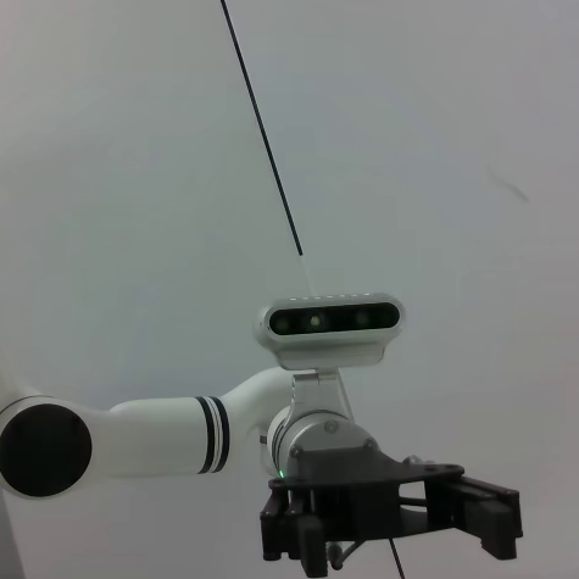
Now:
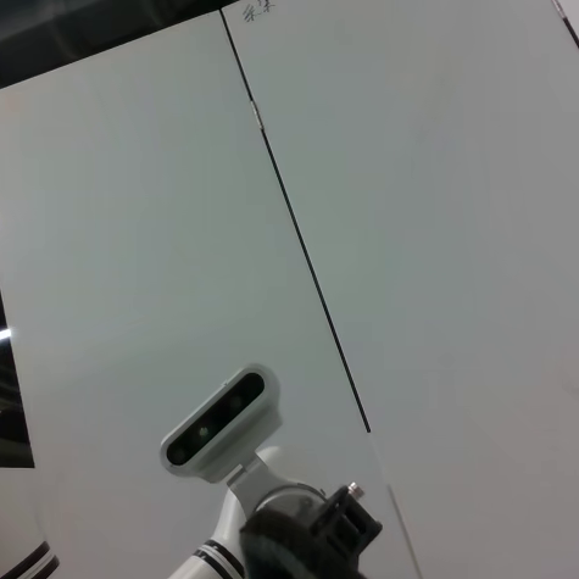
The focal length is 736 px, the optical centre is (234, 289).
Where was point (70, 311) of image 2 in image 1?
out of view
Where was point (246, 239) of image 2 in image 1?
[159, 18]
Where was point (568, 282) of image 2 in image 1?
[498, 68]
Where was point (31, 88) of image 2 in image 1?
out of view
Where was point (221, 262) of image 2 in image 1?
[130, 45]
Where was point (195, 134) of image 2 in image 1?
out of view
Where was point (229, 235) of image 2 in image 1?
[139, 14]
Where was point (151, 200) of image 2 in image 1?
out of view
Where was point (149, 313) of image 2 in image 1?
[52, 103]
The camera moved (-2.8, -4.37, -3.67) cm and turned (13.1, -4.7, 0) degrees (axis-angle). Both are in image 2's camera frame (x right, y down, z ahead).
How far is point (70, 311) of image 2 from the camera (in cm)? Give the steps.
In image 1: out of view, so can't triangulate
Depth ≈ 92.4 cm
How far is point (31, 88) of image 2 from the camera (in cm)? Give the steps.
In image 1: out of view, so can't triangulate
Depth ≈ 102.3 cm
